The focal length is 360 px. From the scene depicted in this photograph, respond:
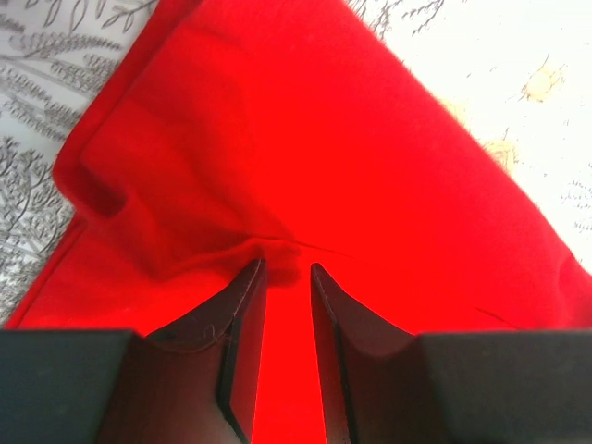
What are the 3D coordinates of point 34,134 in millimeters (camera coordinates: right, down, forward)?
(-81, -29, 115)

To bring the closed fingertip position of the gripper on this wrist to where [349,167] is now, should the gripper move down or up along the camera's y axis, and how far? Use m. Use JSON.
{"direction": "up", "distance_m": 0.040}

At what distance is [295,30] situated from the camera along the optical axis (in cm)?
11.3

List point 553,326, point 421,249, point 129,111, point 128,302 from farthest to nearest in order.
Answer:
point 553,326, point 421,249, point 128,302, point 129,111

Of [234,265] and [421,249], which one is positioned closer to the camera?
[234,265]

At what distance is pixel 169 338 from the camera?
0.07 meters

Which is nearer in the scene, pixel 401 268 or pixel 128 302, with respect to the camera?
pixel 128 302

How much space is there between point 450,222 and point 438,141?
0.04m

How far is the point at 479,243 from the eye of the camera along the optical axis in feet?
0.60

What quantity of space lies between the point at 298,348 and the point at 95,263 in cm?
10.2

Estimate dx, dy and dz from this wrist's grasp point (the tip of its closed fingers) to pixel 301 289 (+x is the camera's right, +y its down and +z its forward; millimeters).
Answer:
(7, 11, 13)

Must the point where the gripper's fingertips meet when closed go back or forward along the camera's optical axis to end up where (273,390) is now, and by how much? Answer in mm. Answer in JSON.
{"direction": "forward", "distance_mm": 48}

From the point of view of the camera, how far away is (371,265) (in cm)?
16.9

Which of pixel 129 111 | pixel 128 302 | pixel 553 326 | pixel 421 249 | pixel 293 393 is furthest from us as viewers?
pixel 553 326

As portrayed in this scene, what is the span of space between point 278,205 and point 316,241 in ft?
0.08

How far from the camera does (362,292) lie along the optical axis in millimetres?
174

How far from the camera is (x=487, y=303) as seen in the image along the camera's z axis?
208mm

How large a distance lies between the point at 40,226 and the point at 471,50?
0.17 metres

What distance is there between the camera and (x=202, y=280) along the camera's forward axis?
0.15 metres

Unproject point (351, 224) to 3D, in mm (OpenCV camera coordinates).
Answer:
(27, 0, 156)

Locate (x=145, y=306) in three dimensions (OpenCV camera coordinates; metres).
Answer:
(-0.060, 0.034, 0.152)

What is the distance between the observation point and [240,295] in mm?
103

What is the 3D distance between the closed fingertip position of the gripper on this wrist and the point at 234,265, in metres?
0.02

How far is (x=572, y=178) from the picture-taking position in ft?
0.61

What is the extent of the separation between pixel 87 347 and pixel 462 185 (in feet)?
0.53

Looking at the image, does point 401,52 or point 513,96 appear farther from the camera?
point 513,96

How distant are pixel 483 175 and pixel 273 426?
0.18 meters
